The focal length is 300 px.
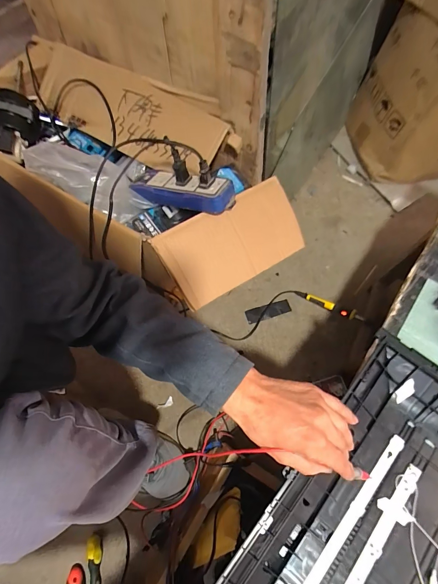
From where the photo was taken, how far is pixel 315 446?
28.0 centimetres

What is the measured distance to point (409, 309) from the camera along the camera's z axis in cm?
45.9

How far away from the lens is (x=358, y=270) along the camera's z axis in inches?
31.38

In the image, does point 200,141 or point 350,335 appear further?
point 350,335

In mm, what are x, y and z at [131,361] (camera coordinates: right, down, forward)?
(-106, 85, 354)

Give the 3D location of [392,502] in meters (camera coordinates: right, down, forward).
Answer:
(0.211, 0.258, 0.345)

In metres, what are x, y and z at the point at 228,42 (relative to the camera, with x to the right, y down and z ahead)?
(0.012, -0.340, 0.443)

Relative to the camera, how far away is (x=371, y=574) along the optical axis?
0.32 metres

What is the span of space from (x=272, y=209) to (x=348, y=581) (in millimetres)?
505

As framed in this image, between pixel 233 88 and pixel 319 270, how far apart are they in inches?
18.41

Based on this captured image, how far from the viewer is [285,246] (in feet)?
1.74

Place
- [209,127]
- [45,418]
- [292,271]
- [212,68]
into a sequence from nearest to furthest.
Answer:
[45,418]
[212,68]
[209,127]
[292,271]

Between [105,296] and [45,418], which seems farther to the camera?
[105,296]

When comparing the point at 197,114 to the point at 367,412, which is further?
the point at 197,114

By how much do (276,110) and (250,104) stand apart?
9.3 centimetres

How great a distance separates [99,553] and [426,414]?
0.63 meters

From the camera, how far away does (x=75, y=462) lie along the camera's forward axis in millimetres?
231

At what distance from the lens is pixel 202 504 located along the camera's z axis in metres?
0.49

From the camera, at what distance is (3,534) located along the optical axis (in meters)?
0.18

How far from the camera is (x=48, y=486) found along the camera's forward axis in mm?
204

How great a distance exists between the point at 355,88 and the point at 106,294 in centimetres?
97.2

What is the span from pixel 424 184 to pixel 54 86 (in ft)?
3.21

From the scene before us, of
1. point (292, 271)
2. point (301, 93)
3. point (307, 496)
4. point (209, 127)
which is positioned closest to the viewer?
point (307, 496)
